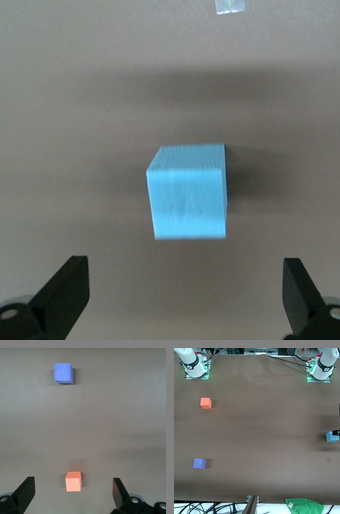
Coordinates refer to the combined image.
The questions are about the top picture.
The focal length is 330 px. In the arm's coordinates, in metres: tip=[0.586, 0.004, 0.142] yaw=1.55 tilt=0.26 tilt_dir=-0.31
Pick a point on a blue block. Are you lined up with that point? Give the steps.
Blue block: at (187, 192)
Spot straight below the gripper: (204, 176)
Offset right in the picture ≈ -0.014 m
Offset up in the picture ≈ -0.014 m
Picture right, in the arm's axes = (cos(yaw), sin(yaw)) = (cos(1.55), sin(1.55)) = (0.021, 1.000)
Picture up, in the arm's axes = (-sin(yaw), cos(yaw)) = (-1.000, 0.021)
Move = offset right * picture right + offset up * picture up = -0.014 * (0.021, 1.000) + (-0.014) * (-1.000, 0.021) = (0.014, -0.014) m
Target = tip + move = (0.586, 0.004) + (0.014, -0.014) = (0.600, -0.010) m
Distance to move = sqrt(0.014^2 + (-0.014)^2) = 0.01980 m
Lined up (within 0.02 m)? 0.01980 < 0.02, so yes
